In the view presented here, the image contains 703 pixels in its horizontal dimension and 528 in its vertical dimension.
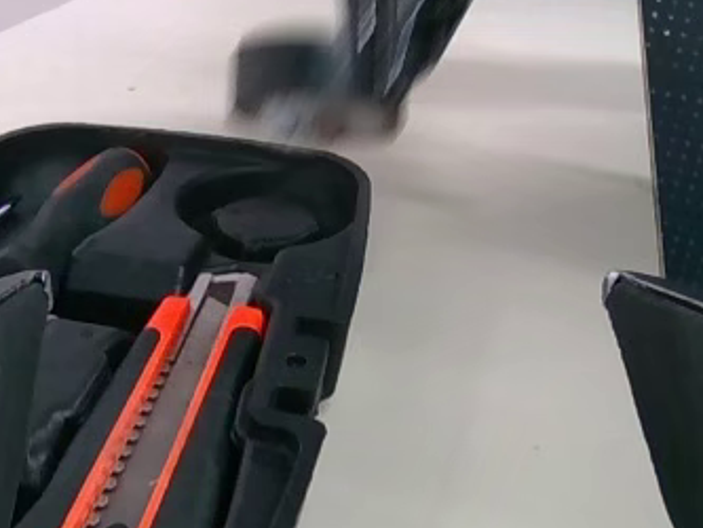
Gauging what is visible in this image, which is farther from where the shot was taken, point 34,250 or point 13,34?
point 13,34

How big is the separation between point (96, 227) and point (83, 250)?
0.019 meters

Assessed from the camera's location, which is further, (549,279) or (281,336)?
(549,279)

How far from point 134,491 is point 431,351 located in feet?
0.327

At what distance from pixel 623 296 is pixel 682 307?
0.045 feet

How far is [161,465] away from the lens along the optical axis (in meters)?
0.170

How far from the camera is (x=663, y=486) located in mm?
95

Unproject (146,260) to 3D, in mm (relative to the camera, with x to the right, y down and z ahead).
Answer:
(-56, -1, 227)

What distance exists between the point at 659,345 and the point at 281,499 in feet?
0.268

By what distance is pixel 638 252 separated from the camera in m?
0.300

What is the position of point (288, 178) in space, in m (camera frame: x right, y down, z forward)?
(-0.022, -0.029, 0.282)

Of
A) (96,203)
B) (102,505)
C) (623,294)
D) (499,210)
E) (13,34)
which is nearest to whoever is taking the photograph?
(623,294)

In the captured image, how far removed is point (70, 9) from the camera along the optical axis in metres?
0.546

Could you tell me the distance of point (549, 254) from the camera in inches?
11.49

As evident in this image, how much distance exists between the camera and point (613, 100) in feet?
1.436

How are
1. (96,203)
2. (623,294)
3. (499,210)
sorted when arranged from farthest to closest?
(499,210)
(96,203)
(623,294)

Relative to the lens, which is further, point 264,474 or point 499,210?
point 499,210

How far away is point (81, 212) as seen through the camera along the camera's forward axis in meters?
0.247

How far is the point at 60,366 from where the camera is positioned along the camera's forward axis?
0.184m

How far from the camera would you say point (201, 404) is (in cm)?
18.3

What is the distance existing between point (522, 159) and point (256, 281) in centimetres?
17.0

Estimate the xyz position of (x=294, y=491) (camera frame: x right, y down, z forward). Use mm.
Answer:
(-11, 42, 155)
